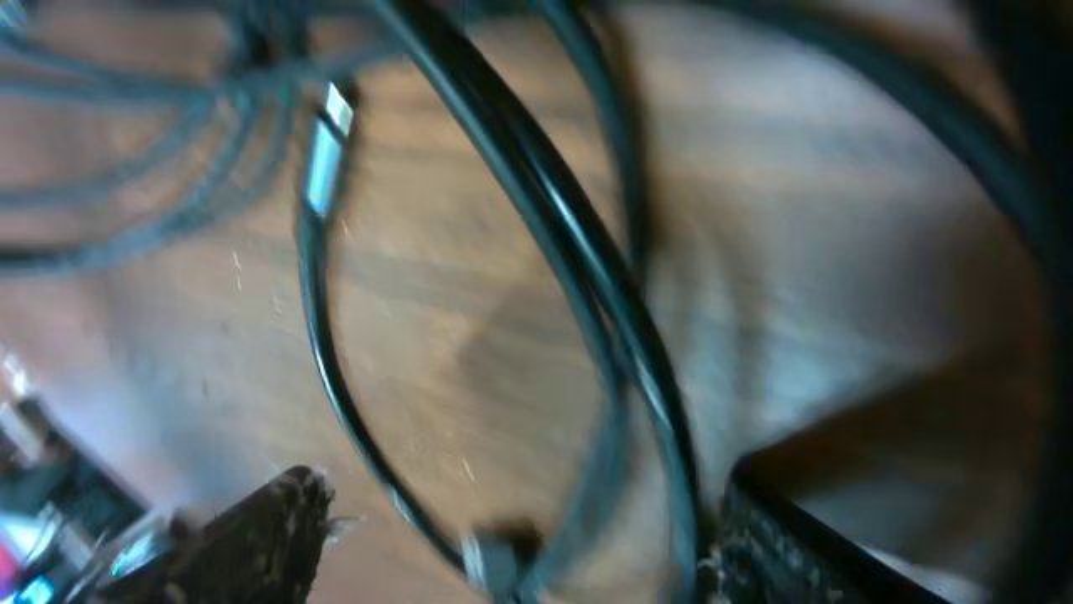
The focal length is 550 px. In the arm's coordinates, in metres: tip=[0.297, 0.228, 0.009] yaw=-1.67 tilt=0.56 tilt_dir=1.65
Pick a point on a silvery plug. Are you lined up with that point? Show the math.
Silvery plug: at (329, 124)
Spot straight below the gripper: (583, 430)
Gap right in the picture: about -0.063 m
Gap up in the picture: about 0.052 m
Picture right, in the arm's axes = (cos(yaw), sin(yaw)) = (cos(-1.67), sin(-1.67)) = (-0.099, -0.995)
Picture up, in the arm's axes = (-sin(yaw), cos(yaw)) = (0.995, -0.099)
Move = gap right * picture right + gap up * picture up = -0.063 * (-0.099, -0.995) + 0.052 * (0.995, -0.099) = (0.058, 0.058) m
Goal = tip + move = (0.297, 0.228) + (0.058, 0.058) = (0.355, 0.286) m
Length of the move = sqrt(0.058^2 + 0.058^2) = 0.082 m
Lined up (within 0.02 m)? 0.082 >= 0.02, so no
